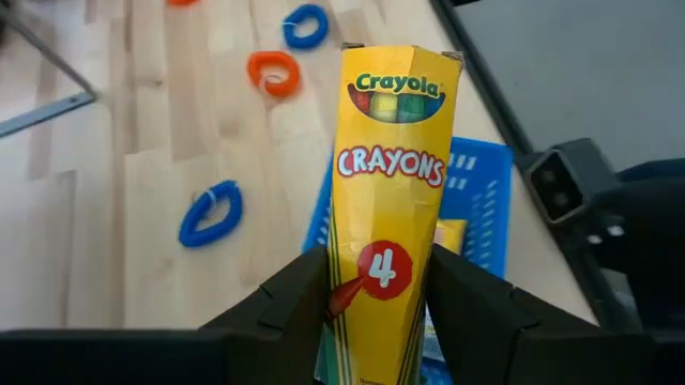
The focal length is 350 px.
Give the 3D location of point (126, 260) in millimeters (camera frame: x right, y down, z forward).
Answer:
(-170, 50, 267)

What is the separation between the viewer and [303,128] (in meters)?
0.30

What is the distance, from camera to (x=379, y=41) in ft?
1.10

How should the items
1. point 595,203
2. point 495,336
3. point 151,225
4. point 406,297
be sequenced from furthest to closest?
point 151,225
point 595,203
point 406,297
point 495,336

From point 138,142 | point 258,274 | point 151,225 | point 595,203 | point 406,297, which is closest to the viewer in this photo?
point 406,297

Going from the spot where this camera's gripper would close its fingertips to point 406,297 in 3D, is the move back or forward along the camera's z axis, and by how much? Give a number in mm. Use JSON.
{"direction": "back", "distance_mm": 23}

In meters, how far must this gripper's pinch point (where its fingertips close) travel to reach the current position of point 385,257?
0.02

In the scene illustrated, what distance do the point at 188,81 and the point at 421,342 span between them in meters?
0.33

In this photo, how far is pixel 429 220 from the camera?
0.09 meters

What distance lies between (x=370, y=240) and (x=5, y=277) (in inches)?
13.00

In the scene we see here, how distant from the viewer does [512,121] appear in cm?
28.9

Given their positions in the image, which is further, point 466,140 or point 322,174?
point 322,174

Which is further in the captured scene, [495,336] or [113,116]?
[113,116]

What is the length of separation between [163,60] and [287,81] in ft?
0.45

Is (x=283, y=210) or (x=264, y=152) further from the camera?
(x=264, y=152)

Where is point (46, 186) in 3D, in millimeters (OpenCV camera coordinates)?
(-259, -8, 297)

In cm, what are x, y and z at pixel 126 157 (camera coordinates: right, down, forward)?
(-19.3, -3.3, 30.3)

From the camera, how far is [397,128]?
0.09 m

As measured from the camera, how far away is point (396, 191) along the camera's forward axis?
0.09m

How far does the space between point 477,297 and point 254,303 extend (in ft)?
0.15

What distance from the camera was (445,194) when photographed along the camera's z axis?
24.3cm

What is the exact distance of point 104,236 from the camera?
276 millimetres

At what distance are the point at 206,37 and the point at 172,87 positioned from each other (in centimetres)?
6.6

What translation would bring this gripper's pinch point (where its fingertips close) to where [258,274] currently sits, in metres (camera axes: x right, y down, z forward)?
(-0.074, 0.039, 0.146)

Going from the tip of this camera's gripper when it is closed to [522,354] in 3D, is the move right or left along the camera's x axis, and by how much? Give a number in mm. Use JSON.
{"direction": "right", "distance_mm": 20}

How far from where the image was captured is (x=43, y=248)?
0.28 metres

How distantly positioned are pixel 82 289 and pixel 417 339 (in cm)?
27.9
